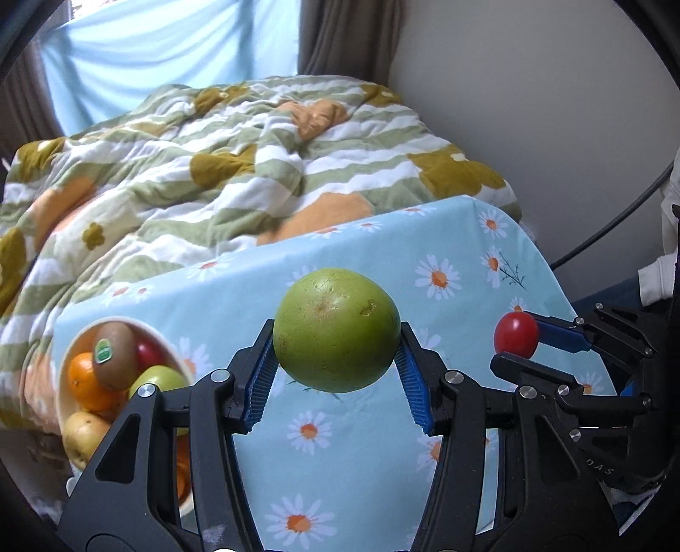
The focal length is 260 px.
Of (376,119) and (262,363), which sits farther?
(376,119)

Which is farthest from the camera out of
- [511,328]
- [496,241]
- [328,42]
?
[328,42]

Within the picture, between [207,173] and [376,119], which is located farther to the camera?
[376,119]

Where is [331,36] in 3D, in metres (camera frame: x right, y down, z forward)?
(-0.032, -1.031, 0.882)

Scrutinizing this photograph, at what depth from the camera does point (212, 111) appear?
73.9 centimetres

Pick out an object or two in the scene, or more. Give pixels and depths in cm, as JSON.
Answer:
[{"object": "green fruit", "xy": [336, 329], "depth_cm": 8.6}, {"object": "crowded bowl", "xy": [147, 352], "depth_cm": 17.6}]

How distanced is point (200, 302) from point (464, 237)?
0.34 metres

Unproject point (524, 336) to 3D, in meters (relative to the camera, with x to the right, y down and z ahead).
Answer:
(0.106, 0.044, 0.117)

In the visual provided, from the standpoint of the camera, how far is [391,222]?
329mm

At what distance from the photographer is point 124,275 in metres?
0.37

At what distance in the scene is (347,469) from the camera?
0.18 metres

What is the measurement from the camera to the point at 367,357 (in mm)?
88

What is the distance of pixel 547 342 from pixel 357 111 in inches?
34.27

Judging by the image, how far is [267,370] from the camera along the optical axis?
0.303ft

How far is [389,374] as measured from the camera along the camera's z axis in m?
0.23

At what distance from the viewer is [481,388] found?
0.07 m

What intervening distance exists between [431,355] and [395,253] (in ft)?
0.72

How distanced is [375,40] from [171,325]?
55.16 inches
